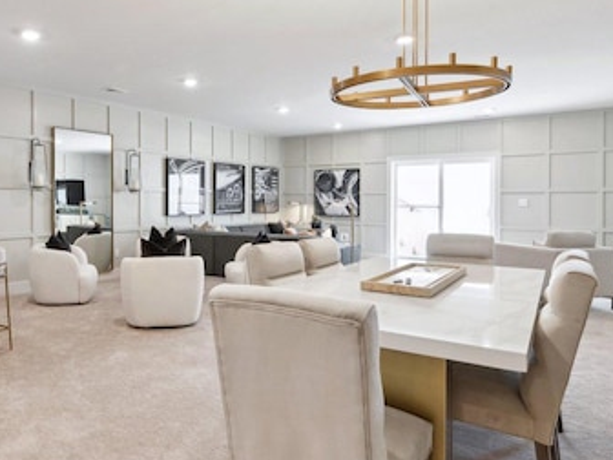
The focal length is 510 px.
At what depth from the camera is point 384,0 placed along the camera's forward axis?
3.80 metres

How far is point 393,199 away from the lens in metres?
10.2

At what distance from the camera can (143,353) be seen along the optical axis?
3712 mm

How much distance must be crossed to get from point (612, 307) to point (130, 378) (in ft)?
17.6

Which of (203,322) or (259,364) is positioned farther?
(203,322)

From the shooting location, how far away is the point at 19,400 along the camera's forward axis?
2.70 meters

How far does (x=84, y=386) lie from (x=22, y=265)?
11.5 feet

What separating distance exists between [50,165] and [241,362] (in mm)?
5650

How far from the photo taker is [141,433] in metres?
2.46

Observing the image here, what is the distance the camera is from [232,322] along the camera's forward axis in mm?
1362

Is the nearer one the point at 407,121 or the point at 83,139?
the point at 83,139

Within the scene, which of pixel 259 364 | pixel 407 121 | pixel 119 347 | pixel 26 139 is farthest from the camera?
pixel 407 121

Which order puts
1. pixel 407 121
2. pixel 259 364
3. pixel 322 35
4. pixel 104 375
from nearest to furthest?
pixel 259 364
pixel 104 375
pixel 322 35
pixel 407 121

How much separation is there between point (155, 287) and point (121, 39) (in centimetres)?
223

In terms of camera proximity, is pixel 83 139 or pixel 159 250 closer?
pixel 159 250

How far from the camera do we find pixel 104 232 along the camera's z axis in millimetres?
6835

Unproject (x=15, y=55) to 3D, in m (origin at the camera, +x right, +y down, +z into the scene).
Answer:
(-2.83, -1.71, 4.46)

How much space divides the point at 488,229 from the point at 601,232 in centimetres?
152

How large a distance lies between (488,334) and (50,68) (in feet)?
16.5

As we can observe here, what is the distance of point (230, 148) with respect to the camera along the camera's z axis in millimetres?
9460

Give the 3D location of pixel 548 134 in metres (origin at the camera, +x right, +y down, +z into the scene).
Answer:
(3.69, -1.53, 9.07)

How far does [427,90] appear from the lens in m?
2.91

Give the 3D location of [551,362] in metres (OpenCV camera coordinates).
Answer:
(0.78, 0.44, 1.91)
